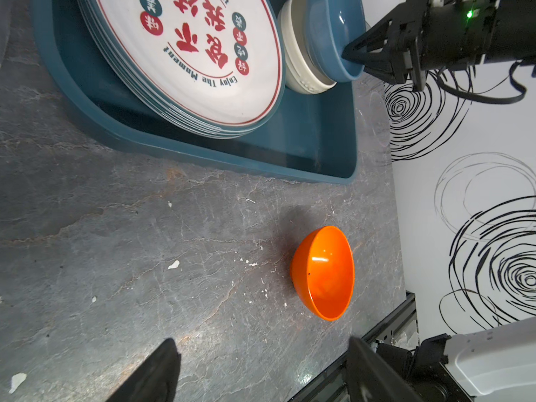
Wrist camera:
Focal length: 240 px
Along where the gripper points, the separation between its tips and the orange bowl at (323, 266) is 218mm.
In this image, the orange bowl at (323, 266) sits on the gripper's right.
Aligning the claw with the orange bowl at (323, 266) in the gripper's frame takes 92mm right and 134mm down.
